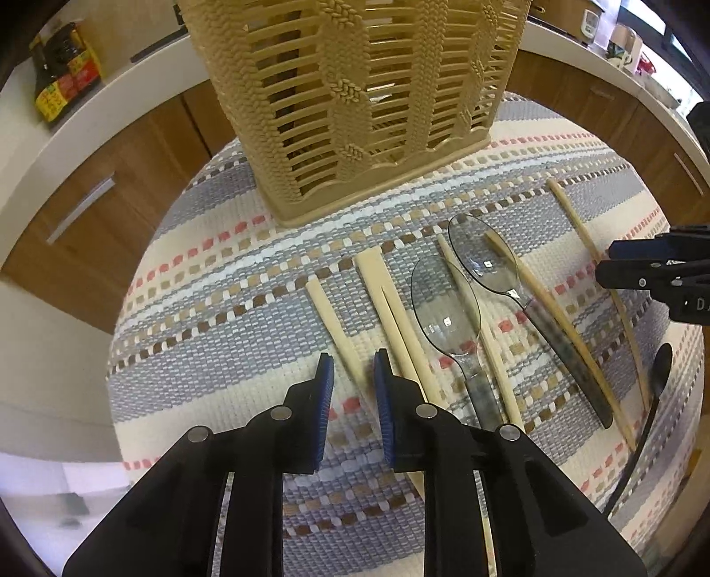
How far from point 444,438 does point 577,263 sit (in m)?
0.163

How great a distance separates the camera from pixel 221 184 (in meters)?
0.180

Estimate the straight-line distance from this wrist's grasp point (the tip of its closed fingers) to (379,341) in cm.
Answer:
1.7

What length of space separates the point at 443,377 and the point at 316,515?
9.6 cm

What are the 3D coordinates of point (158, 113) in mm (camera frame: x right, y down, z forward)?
(-181, -166, 160)

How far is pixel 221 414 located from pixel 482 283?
159 mm

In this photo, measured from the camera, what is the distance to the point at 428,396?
0.398 ft

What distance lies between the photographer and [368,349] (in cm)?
13.2

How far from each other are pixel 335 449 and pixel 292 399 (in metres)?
0.051

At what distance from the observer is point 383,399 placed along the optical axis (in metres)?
0.087

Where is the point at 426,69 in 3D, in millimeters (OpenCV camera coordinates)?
(34, -107, 94)

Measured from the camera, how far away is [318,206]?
0.514 ft

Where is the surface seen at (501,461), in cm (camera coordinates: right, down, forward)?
(3.8, 4.3, 5.3)

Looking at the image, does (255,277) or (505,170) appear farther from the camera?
(505,170)

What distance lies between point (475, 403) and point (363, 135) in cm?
14.6

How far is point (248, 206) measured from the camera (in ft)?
0.556

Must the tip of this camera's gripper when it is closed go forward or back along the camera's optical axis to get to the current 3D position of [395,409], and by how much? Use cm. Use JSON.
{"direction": "back", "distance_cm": 5.3}

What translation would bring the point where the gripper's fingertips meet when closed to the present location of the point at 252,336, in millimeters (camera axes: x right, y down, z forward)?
(-54, -12, 7)

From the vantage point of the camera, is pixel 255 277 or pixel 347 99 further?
pixel 255 277

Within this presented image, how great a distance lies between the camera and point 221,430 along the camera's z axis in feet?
0.394

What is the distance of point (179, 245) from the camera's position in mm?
163

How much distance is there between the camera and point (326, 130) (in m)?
0.112

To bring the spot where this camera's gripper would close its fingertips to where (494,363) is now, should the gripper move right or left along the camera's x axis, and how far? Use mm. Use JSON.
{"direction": "right", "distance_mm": 71}

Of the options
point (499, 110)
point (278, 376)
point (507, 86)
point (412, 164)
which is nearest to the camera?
point (278, 376)

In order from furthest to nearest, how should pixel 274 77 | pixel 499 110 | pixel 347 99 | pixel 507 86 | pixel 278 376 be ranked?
pixel 507 86 → pixel 499 110 → pixel 278 376 → pixel 347 99 → pixel 274 77

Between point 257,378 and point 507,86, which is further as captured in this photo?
point 507,86

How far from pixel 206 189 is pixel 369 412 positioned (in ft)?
0.635
